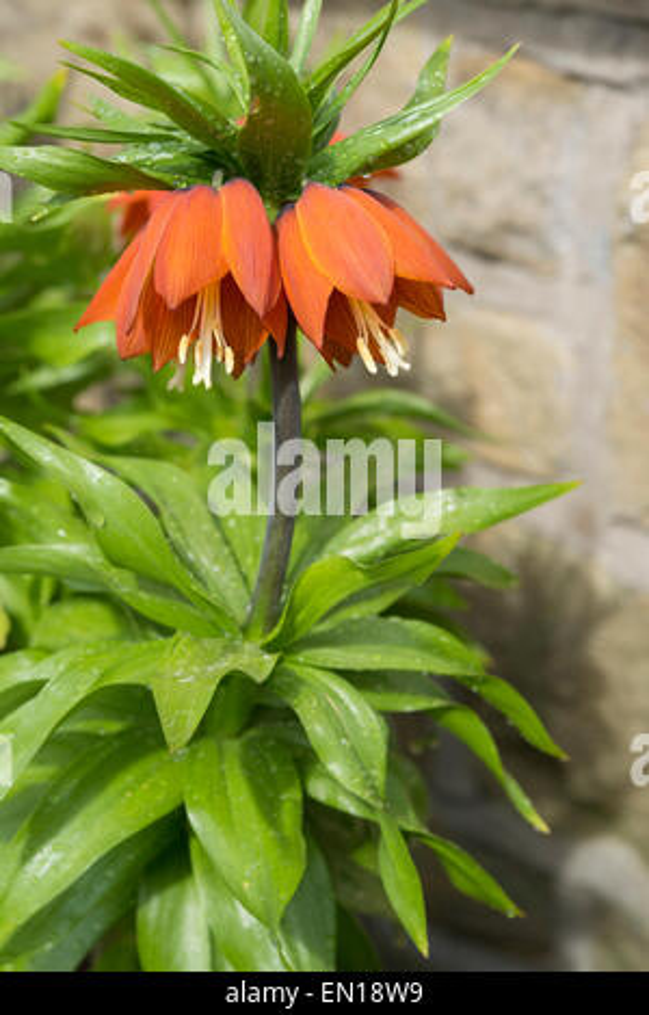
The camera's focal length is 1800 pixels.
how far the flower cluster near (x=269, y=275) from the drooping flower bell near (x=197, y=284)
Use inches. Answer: That's roughly 0.9 inches.
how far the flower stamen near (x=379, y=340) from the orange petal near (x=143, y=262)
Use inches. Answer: That's roughly 3.1 inches.
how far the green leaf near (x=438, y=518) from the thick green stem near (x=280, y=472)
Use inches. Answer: That's roughly 3.6 inches.
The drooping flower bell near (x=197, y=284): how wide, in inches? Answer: 2.2 inches or so.
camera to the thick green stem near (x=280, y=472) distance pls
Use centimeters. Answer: About 63.4 centimeters from the camera.
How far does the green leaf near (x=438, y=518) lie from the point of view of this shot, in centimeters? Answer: Looks like 70.0 centimeters.
